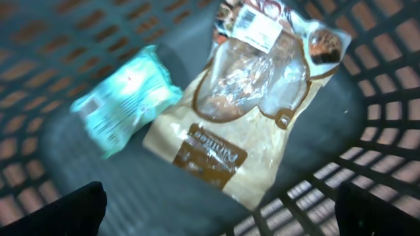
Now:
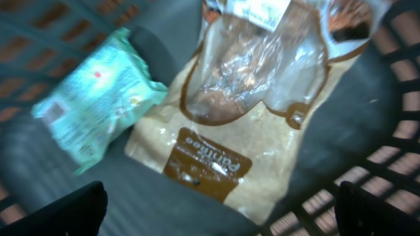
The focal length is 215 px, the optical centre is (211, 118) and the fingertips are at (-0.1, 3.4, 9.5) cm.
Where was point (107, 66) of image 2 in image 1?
[138, 72]
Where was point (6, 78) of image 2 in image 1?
[60, 77]
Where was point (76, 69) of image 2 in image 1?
[113, 74]
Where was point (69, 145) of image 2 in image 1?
[99, 133]
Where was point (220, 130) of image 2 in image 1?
[222, 126]
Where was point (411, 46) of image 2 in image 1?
[369, 70]
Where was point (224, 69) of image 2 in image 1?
[228, 79]
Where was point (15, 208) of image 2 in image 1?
[50, 185]
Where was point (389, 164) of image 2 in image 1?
[354, 159]
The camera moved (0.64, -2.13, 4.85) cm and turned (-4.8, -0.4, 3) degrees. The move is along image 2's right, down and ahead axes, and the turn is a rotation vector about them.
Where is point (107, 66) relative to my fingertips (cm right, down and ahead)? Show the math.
Match in image 1: (138, 72)
Lens distortion: small
Without the rotation = (138, 72) rotated by (4.8, 0.4, -3) degrees = (135, 57)
Disparity in x = 135 - 107 = 28 px
Pixels from centre = 135 - 211 = -76 px
Depth = (focal length * move right - pixels from centre * move ahead) / disparity = (215 * 0.64 - (-76) * 4.85) / 28 = (137.6 - (-368.6)) / 28 = 506.2 / 28 = 18.1 cm
Right of the camera = (x - centre x) * depth / focal length = (107 - 211) * 18.1 / 215 = -8.8 cm
Down from the camera = (y - centre y) * depth / focal length = (66 - 118) * 18.1 / 215 = -4.4 cm
Offset = (right, down, depth) - fingertips = (-8.8, -4.4, 18.1) - (-0.1, 3.4, 9.5) = (-8.7, -7.8, 8.6) cm
Between the fingers? no
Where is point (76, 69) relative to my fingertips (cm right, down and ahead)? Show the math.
Match in image 1: (113, 74)
Lens distortion: small
Without the rotation = (113, 74) rotated by (4.8, 0.4, -3) degrees = (110, 60)
Disparity in x = 110 - 76 = 34 px
Pixels from centre = 110 - 211 = -101 px
Depth = (focal length * move right - pixels from centre * move ahead) / disparity = (215 * 0.64 - (-101) * 4.85) / 34 = (137.6 - (-489.85)) / 34 = 627.45 / 34 = 18.5 cm
Right of the camera = (x - centre x) * depth / focal length = (76 - 211) * 18.5 / 215 = -11.6 cm
Down from the camera = (y - centre y) * depth / focal length = (69 - 118) * 18.5 / 215 = -4.2 cm
Offset = (right, down, depth) - fingertips = (-11.6, -4.2, 18.5) - (-0.1, 3.4, 9.5) = (-11.5, -7.6, 9.0) cm
Between the fingers? no
